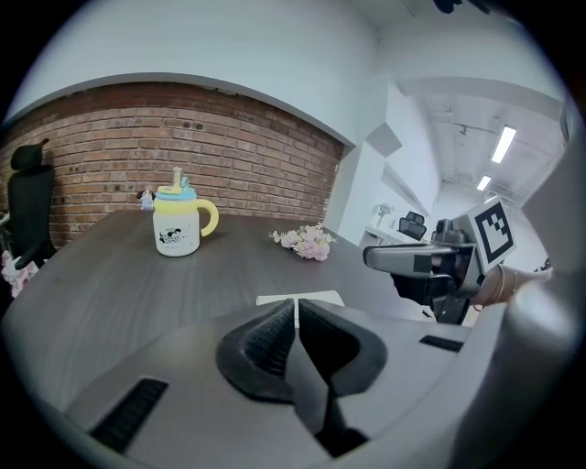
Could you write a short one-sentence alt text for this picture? A fisheye view over a black gripper shows a yellow-handled cup and pink flowers on a dark table, with a brick wall behind.
Is the brick wall at x=229, y=155 less than 50 cm from the camera? (Y/N) N
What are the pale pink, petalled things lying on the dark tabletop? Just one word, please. Flowers
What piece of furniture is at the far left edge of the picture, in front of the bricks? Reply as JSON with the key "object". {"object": "chair"}
